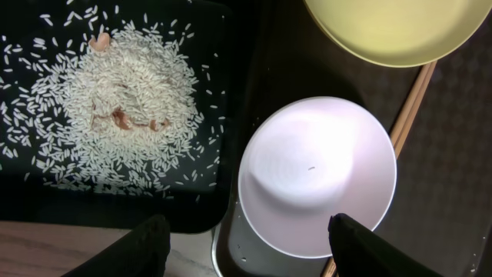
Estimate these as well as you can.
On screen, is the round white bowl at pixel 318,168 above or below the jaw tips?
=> Above
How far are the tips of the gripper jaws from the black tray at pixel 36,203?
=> 18.1 centimetres
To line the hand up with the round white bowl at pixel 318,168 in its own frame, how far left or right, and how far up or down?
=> Right 6.4 centimetres, down 5.0 centimetres
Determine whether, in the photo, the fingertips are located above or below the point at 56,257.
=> Above
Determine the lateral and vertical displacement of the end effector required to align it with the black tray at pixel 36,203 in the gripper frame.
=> Left 15.7 centimetres, down 5.2 centimetres
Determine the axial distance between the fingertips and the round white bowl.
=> 12.0 centimetres
